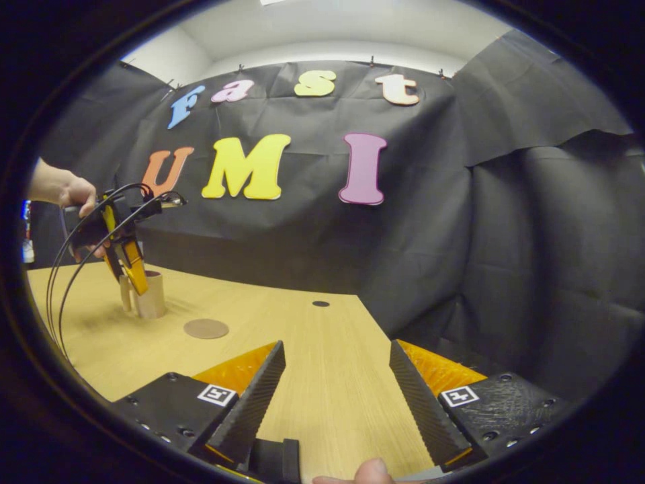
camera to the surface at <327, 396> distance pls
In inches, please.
8.4 inches
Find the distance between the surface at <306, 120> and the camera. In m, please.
0.809 meters
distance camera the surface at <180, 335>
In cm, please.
30.5 centimeters
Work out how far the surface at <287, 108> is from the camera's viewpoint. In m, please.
0.827 meters
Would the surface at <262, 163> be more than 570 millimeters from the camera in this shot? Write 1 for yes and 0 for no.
1
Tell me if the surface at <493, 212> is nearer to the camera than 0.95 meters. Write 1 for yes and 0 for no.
1
